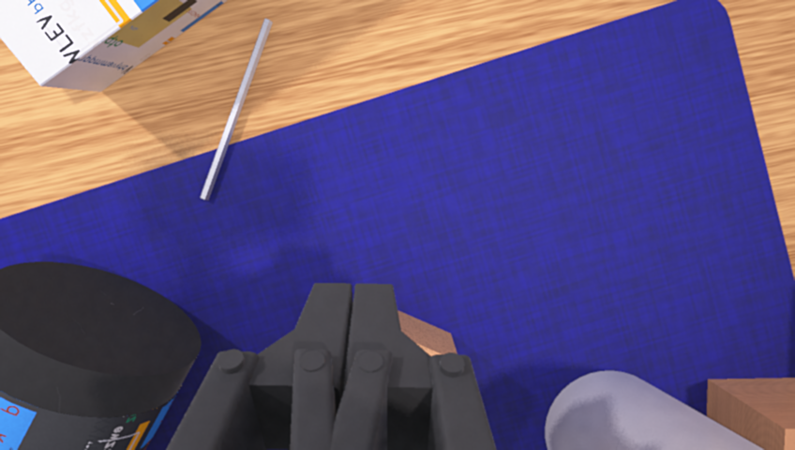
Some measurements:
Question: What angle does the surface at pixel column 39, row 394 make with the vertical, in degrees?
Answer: 77°

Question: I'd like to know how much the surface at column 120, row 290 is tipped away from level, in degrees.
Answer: 90°

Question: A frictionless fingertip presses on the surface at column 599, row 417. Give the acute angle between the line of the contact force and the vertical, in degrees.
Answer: 84°

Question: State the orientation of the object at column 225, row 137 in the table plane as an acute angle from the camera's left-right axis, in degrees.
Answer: 68°

